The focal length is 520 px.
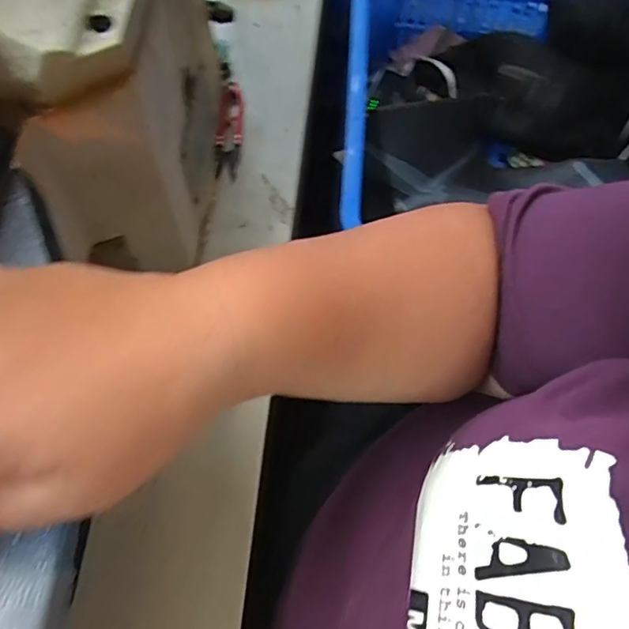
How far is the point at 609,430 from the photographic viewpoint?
0.195 m

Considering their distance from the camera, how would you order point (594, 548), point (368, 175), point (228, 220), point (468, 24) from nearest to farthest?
point (594, 548)
point (228, 220)
point (368, 175)
point (468, 24)

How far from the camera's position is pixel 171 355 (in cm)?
16.8

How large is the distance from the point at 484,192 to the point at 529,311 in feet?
1.255

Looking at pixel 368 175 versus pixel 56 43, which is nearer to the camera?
pixel 56 43

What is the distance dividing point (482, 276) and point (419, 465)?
0.364 ft

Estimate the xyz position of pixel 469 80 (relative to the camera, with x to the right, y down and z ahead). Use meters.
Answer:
(0.194, -0.292, 0.652)

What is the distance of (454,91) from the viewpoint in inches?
25.74

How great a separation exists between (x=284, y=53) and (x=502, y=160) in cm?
32.8

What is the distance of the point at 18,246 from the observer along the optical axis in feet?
0.702

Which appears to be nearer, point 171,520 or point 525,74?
point 171,520

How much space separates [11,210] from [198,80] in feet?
0.685

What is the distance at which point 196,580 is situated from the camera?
34.7cm

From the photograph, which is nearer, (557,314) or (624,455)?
(624,455)

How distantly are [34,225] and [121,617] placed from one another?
0.838 feet

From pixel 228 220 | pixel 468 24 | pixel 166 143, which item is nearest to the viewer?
pixel 166 143

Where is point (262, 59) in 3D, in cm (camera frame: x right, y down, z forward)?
(-4.9, -24.3, 49.7)

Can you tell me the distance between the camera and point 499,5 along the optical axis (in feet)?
2.106

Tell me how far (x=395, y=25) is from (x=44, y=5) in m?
0.545

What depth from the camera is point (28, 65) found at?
0.730 ft

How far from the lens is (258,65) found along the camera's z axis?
492 millimetres

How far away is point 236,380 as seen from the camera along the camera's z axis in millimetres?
178

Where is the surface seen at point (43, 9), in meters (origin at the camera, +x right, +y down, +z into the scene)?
(-0.117, -0.132, 0.225)
